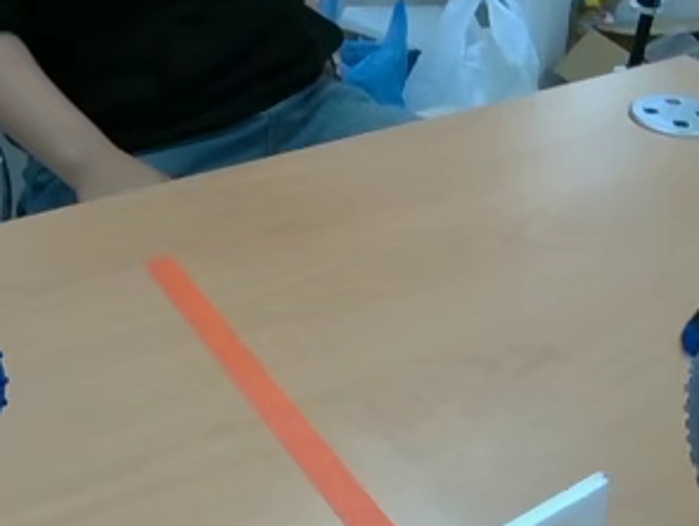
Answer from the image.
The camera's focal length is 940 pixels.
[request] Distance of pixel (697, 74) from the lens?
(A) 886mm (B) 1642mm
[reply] (A) 886mm
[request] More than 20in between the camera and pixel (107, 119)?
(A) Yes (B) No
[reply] (A) Yes
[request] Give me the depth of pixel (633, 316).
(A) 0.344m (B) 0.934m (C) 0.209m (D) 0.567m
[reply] (D) 0.567m
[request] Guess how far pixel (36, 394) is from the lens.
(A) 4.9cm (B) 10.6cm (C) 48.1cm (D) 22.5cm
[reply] (C) 48.1cm
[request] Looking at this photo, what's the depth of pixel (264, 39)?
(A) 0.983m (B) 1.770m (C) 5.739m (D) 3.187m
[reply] (A) 0.983m
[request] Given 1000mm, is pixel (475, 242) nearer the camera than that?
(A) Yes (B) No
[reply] (A) Yes
